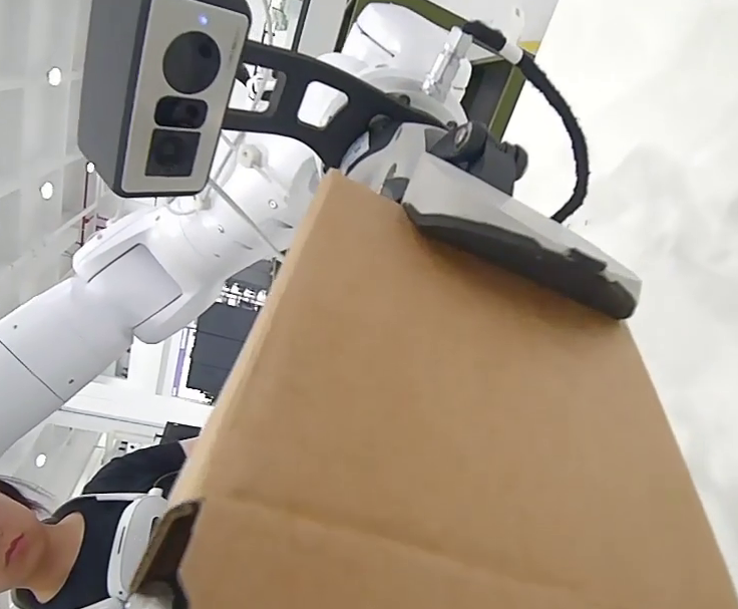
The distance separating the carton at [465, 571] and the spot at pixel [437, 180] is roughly 7.7 centimetres.
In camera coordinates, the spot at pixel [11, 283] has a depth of 503.3 centimetres.
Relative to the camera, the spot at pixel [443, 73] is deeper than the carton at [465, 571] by 17.3 centimetres.
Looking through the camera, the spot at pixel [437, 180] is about 10.3 centimetres away.
